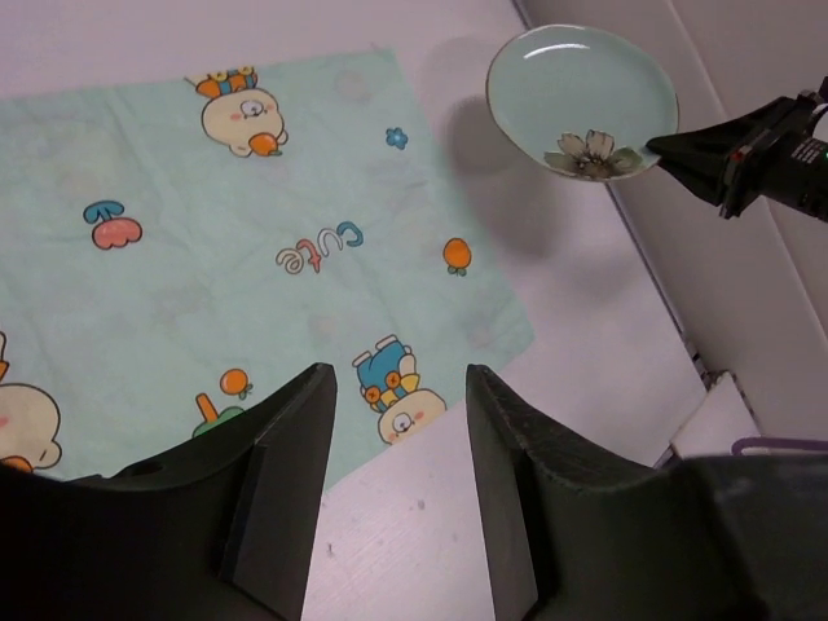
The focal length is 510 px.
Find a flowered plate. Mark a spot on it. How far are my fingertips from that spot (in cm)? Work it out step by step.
Where the fingertips would meet: at (397, 373), depth ~ 14.9 cm
Flowered plate: at (578, 97), depth ~ 53.5 cm
Forward = object depth - fingertip depth = 53.5 - 14.9 = 38.6 cm
Right of the fingertips ~ 17.7 cm
Down from the fingertips ~ -25.0 cm
Distance = sqrt(forward**2 + right**2 + down**2) = sqrt(38.6**2 + 17.7**2 + (-25.0)**2) = 49.3 cm
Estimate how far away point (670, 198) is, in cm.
70.0
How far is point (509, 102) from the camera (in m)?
0.51
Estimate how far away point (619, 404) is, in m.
0.61
